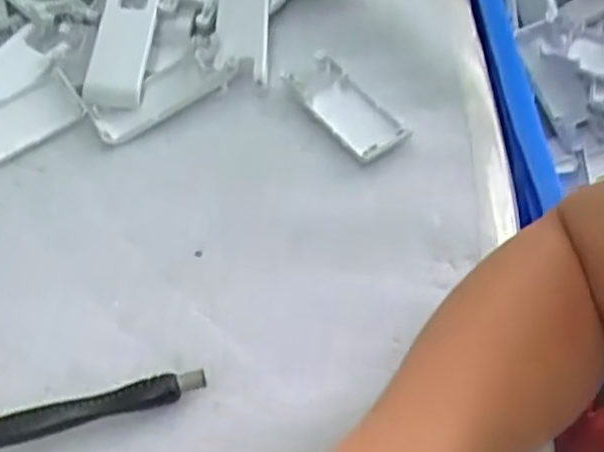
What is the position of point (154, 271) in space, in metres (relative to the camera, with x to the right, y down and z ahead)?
(-0.088, 0.027, 0.460)

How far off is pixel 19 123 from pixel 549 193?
0.367 metres

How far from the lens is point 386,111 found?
514mm

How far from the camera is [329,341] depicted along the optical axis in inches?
16.37

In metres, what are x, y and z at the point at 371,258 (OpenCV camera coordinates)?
(0.040, 0.019, 0.441)

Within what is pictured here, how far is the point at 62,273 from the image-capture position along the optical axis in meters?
0.460

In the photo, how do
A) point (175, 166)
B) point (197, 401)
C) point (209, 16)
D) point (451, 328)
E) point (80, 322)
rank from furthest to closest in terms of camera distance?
point (209, 16), point (175, 166), point (80, 322), point (197, 401), point (451, 328)

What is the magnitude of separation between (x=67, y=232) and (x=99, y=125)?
0.085m

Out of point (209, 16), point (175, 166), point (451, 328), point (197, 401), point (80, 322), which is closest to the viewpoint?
point (451, 328)

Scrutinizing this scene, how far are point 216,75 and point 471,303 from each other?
26.0 cm

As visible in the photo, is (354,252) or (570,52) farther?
(570,52)

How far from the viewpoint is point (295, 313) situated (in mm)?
422

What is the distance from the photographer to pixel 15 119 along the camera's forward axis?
527 millimetres

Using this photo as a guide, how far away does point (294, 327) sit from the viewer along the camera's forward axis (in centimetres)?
41.9

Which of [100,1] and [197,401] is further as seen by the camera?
[100,1]

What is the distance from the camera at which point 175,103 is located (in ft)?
1.722

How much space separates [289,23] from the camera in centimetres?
56.1

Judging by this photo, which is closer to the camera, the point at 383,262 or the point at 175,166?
the point at 383,262

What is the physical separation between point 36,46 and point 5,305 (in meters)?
0.214

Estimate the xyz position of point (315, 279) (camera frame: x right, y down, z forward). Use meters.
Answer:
(0.007, 0.030, 0.433)

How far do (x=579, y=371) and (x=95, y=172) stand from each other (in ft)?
1.060

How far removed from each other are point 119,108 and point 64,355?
0.179 meters

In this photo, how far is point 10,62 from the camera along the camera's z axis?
0.554 metres
